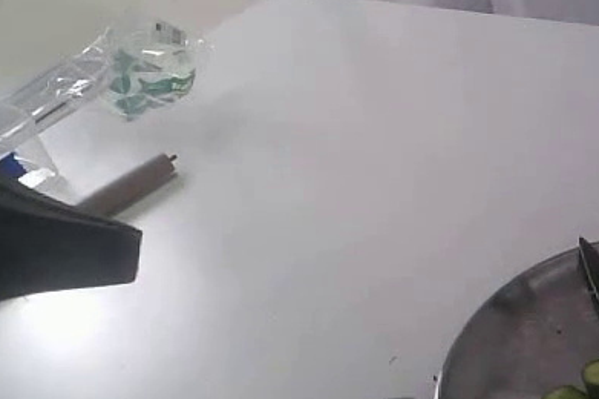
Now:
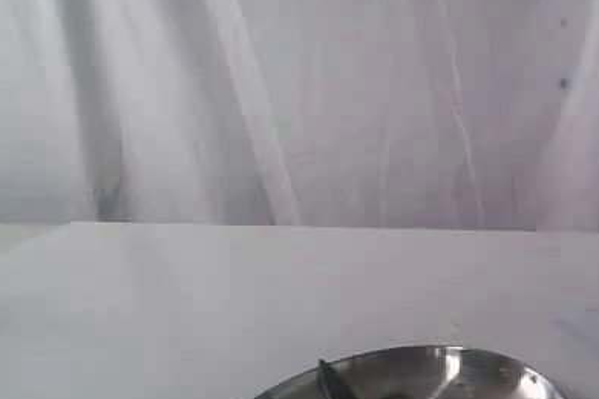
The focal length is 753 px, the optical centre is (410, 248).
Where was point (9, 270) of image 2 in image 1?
[235, 62]
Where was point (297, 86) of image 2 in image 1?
out of view
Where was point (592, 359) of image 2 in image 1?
out of view
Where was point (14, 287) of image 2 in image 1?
[244, 87]
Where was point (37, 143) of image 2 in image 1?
out of view
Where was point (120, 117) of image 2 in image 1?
out of view
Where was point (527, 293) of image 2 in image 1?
out of view
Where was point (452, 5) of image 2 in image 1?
out of view
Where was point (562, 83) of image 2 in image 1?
out of view
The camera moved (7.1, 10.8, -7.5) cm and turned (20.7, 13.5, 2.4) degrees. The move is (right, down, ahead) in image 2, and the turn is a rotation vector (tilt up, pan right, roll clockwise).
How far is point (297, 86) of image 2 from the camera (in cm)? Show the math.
In image 1: out of view, so can't triangulate
Estimated depth ≈ 96.8 cm
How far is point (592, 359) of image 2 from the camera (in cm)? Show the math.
In image 1: out of view, so can't triangulate
Estimated depth ≈ 58.5 cm
